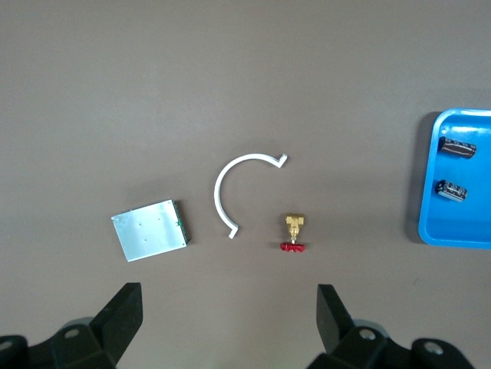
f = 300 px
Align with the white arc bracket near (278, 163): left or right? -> right
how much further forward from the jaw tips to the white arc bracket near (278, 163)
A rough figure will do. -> 17 inches
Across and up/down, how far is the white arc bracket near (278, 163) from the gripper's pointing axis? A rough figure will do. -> right by 3 inches; up by 3 inches
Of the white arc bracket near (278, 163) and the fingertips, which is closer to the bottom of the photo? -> the fingertips
